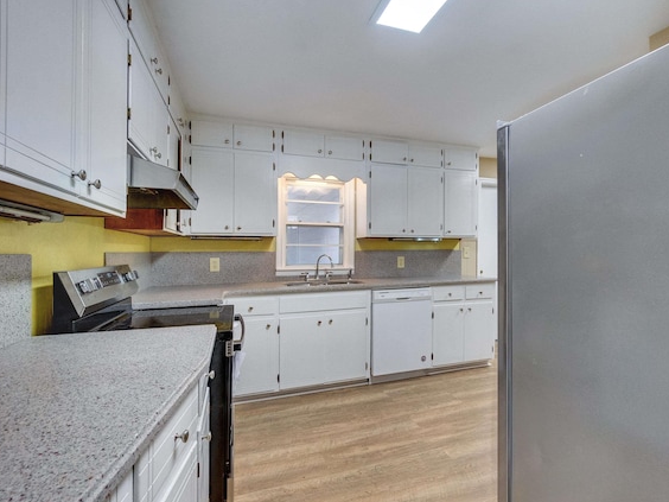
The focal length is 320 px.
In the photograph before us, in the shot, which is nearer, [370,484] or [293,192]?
[370,484]

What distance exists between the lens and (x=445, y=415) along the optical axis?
2.33m

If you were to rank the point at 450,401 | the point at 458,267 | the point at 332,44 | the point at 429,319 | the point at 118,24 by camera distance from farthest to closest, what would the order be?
the point at 458,267, the point at 429,319, the point at 450,401, the point at 332,44, the point at 118,24

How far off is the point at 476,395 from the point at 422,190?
2.01m

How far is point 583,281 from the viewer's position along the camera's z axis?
73 cm

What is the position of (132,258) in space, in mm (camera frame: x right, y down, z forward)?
(-1457, 51, 2366)

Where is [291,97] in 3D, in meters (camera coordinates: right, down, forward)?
(-0.33, -1.16, 2.46)

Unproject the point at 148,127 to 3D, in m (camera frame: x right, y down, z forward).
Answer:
(-0.93, -0.62, 1.64)

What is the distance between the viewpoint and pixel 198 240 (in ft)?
9.74

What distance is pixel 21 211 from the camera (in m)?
1.06

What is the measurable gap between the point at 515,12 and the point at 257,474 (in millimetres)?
2686

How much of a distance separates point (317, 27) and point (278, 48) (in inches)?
11.7

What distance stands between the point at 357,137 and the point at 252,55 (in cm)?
144

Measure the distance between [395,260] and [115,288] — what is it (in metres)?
2.66

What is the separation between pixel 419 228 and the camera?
340 cm

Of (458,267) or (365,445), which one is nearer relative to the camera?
(365,445)

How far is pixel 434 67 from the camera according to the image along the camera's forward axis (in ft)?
6.69

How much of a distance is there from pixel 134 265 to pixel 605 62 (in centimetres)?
343

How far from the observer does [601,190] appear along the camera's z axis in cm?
69

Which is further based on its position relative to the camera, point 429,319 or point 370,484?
point 429,319

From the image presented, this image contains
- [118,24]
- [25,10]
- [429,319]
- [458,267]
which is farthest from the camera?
[458,267]

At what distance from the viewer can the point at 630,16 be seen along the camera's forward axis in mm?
1543

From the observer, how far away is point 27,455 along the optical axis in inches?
20.6
